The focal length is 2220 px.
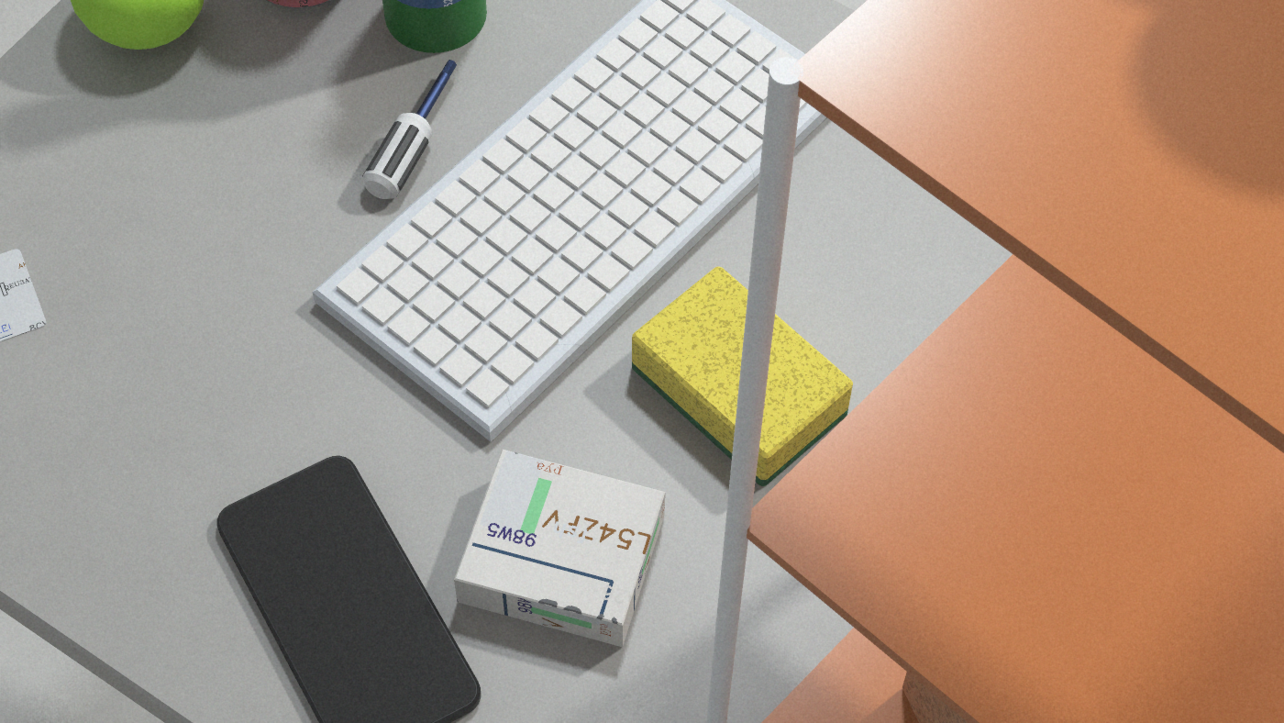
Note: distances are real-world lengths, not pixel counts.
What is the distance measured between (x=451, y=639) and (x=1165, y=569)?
40.1 centimetres

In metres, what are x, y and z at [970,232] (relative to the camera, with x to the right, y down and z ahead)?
(0.182, -0.071, 1.229)

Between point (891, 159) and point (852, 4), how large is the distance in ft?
5.675

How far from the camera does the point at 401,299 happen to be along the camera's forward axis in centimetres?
118.6

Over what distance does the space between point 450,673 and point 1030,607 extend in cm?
36.5

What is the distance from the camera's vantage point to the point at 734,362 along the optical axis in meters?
1.145

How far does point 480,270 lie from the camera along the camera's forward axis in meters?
1.192

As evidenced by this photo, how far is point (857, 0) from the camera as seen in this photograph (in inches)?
89.87

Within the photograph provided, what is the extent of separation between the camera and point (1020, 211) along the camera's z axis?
1.877ft

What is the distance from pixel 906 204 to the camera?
1.238 metres

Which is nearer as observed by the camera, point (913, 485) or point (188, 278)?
point (913, 485)

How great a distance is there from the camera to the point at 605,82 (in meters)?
1.261

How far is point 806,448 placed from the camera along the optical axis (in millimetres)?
1154

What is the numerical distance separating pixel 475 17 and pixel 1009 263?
0.490 meters

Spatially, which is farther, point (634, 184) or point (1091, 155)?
point (634, 184)

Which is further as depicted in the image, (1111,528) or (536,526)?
(536,526)

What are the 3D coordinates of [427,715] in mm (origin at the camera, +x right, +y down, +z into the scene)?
(-103, 171, 1073)

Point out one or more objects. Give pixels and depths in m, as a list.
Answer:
- keyboard (568, 209): 1.213 m
- box (560, 548): 1.097 m
